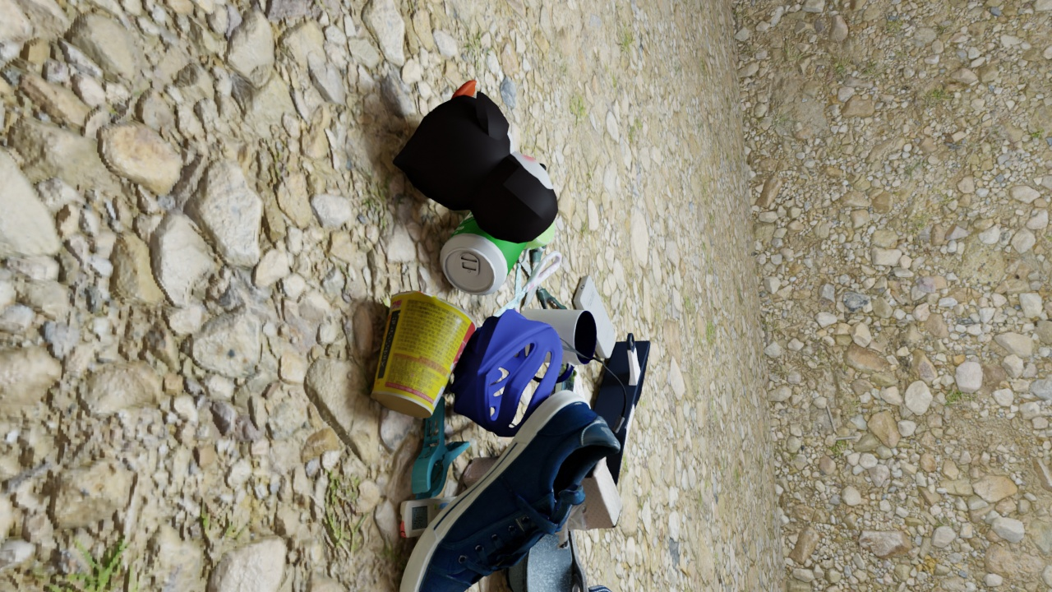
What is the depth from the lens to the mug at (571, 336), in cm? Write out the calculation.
Edge pixels: (524, 315), (592, 315)
Physical span across the view ≈ 9.9 cm
Span in the image = 592 - 524 = 68 px
Focal length ≈ 750 px
Depth = focal length × physical span / span in the image = 750 × 9.9 / 68 = 109.2 cm
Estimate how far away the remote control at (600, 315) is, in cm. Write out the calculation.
Edge pixels: (578, 282), (610, 355)
Physical span across the view ≈ 14.4 cm
Span in the image = √((610 - 578)² + (355 - 282)²) = 80 px
Depth = focal length × physical span / span in the image = 750 × 14.4 / 80 = 135.0 cm
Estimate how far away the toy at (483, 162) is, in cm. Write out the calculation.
Edge pixels: (427, 114), (536, 237)
Physical span across the view ≈ 19.3 cm
Span in the image = √((536 - 427)² + (237 - 114)²) = 164 px
Depth = focal length × physical span / span in the image = 750 × 19.3 / 164 = 88.3 cm
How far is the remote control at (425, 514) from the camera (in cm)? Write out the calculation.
Edge pixels: (401, 503), (453, 499)
Physical span across the view ≈ 6.0 cm
Span in the image = √((453 - 401)² + (503 - 499)²) = 52 px
Depth = focal length × physical span / span in the image = 750 × 6.0 / 52 = 86.5 cm
